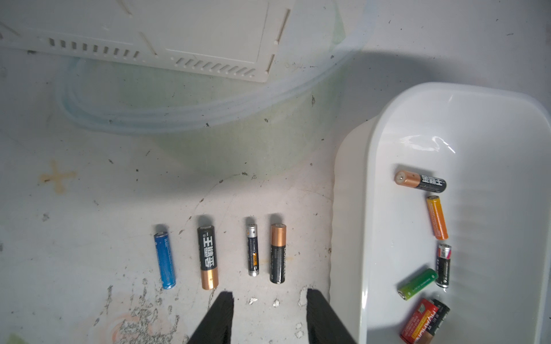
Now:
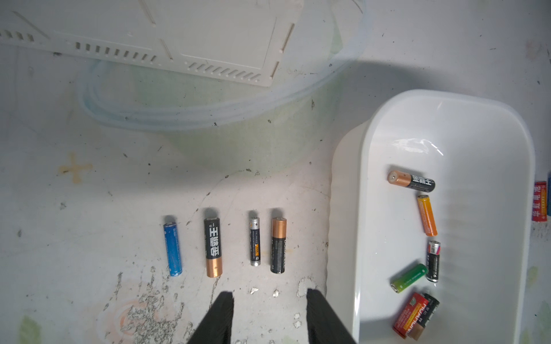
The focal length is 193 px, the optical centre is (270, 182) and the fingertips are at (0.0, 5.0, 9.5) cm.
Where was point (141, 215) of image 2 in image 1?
[130, 225]
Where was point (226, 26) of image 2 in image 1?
[212, 15]
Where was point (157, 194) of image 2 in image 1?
[146, 202]
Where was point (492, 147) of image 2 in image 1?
[510, 144]
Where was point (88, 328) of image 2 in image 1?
out of view
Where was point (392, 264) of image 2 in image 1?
[399, 269]
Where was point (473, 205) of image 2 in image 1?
[488, 207]
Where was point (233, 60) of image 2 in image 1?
[224, 54]
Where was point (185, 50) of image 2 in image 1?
[170, 44]
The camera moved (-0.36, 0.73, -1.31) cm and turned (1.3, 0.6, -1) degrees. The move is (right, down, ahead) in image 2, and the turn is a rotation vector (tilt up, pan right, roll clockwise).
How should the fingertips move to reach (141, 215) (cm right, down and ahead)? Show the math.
Same point in image 1: (130, 225)
Lens distortion: small
Corrected for the turn = (130, 225) rotated by (-1.3, -0.6, 1) degrees = (125, 227)
Shift in x = 125 - 141 = -16 px
Pixels from centre = 125 - 270 = -145 px
Depth = (focal length * move right - pixels from centre * move ahead) / shift = (193 * (-0.36) - (-145) * (-1.31)) / (-16) = (-69.48 - 189.95) / (-16) = -259.43 / (-16) = 16.2 cm
Right of the camera ~ -10.8 cm
Down from the camera ~ 2.6 cm
From the fingertips = (right, down, depth) - fingertips = (-10.8, 2.6, 16.2) - (0.0, 5.0, 9.5) = (-10.8, -2.4, 6.7) cm
If I closed now, would that point be between the fingertips? no
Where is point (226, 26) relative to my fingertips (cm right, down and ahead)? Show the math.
Same point in image 1: (212, 15)
Lens distortion: small
Corrected for the turn = (212, 15) rotated by (-1.3, -0.6, 1) degrees = (214, 21)
Shift in x = 214 - 226 = -12 px
Pixels from centre = 214 - 270 = -56 px
Depth = (focal length * move right - pixels from centre * move ahead) / shift = (193 * (-0.36) - (-56) * (-1.31)) / (-12) = (-69.48 - 73.36) / (-12) = -142.84 / (-12) = 11.9 cm
Right of the camera ~ -2.7 cm
Down from the camera ~ -9.0 cm
From the fingertips = (right, down, depth) - fingertips = (-2.7, -9.0, 11.9) - (0.0, 5.0, 9.5) = (-2.7, -14.0, 2.4) cm
If I closed now, would that point be between the fingertips? no
